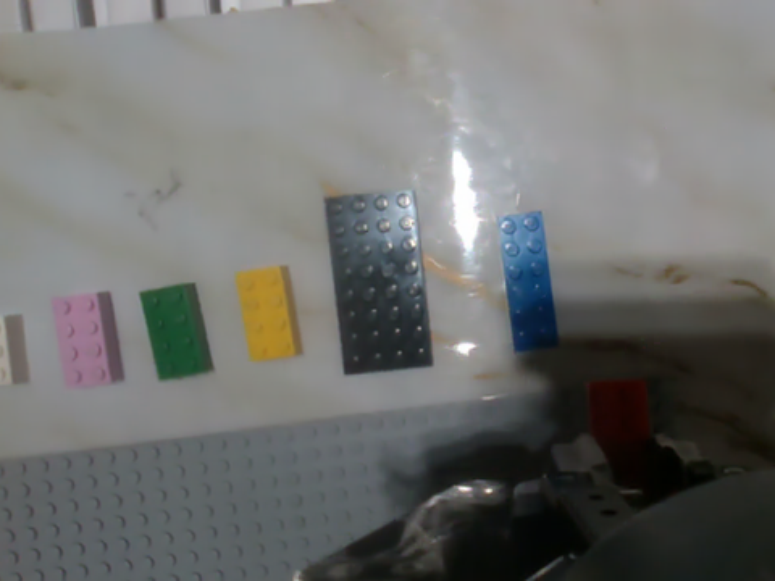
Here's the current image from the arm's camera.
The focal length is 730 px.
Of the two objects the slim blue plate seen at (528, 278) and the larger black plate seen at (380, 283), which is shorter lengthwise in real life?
slim blue plate
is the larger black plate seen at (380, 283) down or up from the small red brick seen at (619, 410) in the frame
up
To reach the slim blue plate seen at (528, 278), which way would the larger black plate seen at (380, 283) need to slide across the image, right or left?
right
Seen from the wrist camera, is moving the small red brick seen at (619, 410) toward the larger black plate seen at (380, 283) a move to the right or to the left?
left
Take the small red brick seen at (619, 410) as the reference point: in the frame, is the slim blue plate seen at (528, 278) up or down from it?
up
